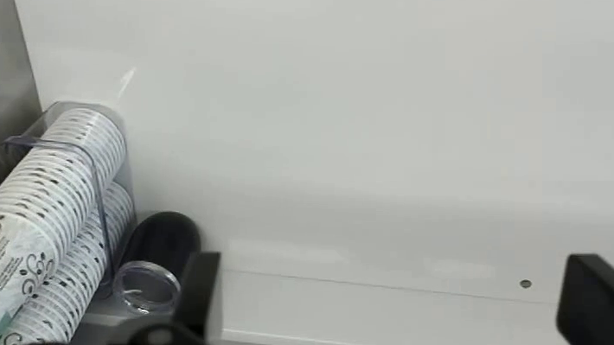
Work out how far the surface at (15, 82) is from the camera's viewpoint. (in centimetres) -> About 68.4 cm
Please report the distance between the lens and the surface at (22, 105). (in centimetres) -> About 70.1 cm
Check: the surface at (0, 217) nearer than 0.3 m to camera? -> No
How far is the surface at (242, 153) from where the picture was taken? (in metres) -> About 0.738 m
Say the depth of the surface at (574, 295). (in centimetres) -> About 15.7 cm
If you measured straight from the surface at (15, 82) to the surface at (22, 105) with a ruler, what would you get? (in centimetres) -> About 2.8 cm
